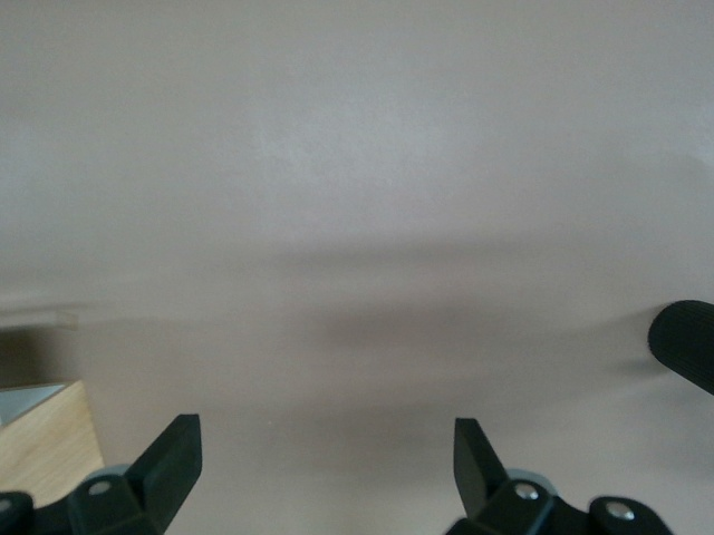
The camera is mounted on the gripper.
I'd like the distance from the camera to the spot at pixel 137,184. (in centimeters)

Maybe 53.7 cm.

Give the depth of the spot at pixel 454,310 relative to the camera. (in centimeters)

Roughly 55.8 cm from the viewpoint.

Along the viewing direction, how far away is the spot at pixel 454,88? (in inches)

Looks like 20.1 in.

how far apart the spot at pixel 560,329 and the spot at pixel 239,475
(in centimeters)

Roughly 48.4 cm in a straight line.

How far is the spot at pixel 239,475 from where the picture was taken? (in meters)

Looks like 0.607 m.

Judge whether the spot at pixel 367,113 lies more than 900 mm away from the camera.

no

